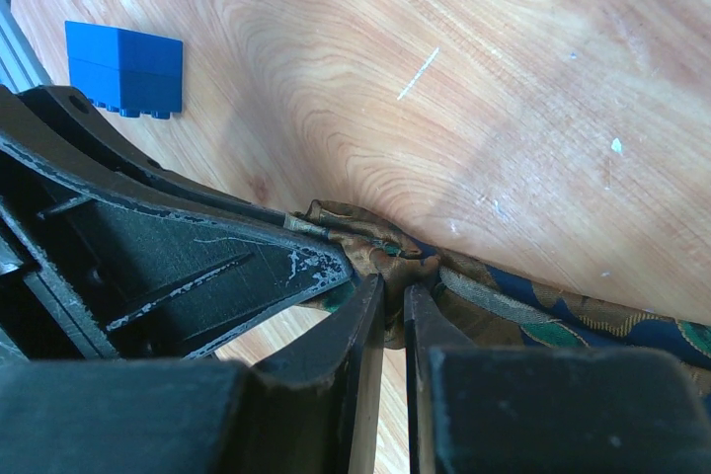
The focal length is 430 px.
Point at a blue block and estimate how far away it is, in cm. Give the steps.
Pixel: (124, 49)
Edge pixels: (119, 69), (127, 30)
Span in the image = sqrt((127 - 119)^2 + (69 - 30)^2) = 40 px
Real span ≈ 2.0 cm
Distance = focal length * real span / span in the image = 430 * 2.0 / 40 = 21.5 cm
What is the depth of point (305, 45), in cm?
17.8
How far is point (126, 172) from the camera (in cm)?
15.2
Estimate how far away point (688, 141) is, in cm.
10.8
